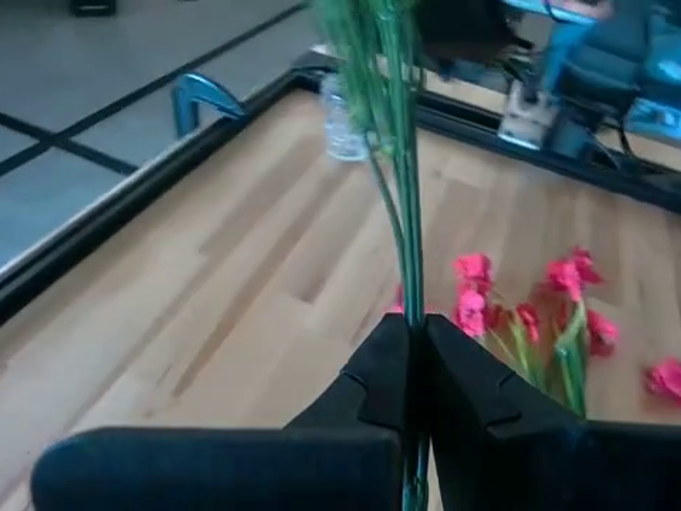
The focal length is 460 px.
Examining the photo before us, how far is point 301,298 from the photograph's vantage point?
0.38m

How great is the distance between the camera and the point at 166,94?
89.16 inches

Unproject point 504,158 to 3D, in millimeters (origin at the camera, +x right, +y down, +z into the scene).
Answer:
(209, -124, 571)

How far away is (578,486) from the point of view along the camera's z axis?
0.125ft

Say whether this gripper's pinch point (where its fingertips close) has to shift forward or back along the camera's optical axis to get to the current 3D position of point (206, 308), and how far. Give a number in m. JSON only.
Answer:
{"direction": "forward", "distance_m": 0.254}

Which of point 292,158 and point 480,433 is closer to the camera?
point 480,433

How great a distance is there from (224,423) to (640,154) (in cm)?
62.7

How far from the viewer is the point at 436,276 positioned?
1.356ft

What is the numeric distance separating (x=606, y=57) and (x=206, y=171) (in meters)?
0.43

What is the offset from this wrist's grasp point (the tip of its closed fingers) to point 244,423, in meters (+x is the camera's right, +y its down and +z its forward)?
(-0.080, 0.089, 0.193)

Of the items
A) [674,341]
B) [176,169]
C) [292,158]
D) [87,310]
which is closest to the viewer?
[87,310]

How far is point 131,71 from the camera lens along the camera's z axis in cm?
238.1

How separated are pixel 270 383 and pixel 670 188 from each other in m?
0.52

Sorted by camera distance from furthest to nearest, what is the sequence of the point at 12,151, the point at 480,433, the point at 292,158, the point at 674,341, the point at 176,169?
the point at 12,151 → the point at 292,158 → the point at 176,169 → the point at 674,341 → the point at 480,433

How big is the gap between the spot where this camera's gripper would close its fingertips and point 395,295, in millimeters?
286

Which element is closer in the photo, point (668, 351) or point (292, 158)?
point (668, 351)

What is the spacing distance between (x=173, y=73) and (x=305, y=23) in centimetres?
109.8

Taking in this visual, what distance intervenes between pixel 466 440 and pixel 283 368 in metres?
0.28

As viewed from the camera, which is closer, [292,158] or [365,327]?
[365,327]

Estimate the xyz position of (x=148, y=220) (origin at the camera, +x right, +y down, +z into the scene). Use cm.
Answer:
(-17.1, -3.1, 42.3)

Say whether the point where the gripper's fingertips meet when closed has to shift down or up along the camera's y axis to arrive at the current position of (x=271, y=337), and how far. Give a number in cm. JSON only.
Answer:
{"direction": "down", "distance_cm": 4.2}

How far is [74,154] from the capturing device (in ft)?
6.12

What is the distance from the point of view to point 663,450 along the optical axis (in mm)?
33

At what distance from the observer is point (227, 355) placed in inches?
13.22

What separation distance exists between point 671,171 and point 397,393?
65.9 cm

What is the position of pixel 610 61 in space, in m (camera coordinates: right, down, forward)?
(0.285, -0.204, 0.463)

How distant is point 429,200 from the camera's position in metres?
0.49
